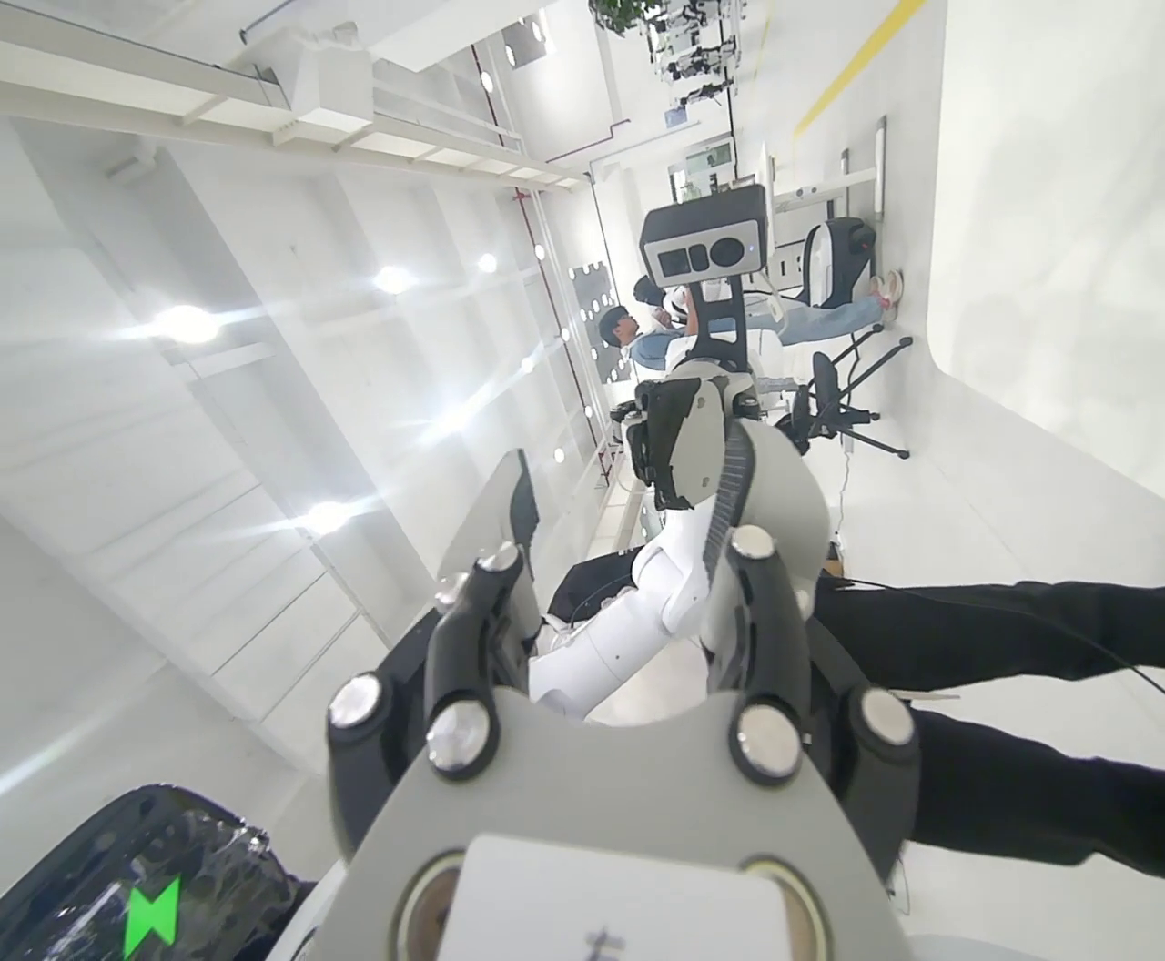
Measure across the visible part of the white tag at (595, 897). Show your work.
Actual span ≈ 3.6 cm
Edges: (454, 897), (782, 897)
Span in the image = 782 - 454 = 328 px
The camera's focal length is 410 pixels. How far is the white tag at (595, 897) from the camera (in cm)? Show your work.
Distance = focal length · actual span / span in the image = 410 · 3.6 / 328 = 4.5 cm
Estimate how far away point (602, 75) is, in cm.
599.1
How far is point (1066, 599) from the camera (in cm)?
62.8
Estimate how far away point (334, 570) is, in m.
3.552
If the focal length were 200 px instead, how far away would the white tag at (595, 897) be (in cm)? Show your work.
Distance = focal length · actual span / span in the image = 200 · 3.6 / 328 = 2.2 cm
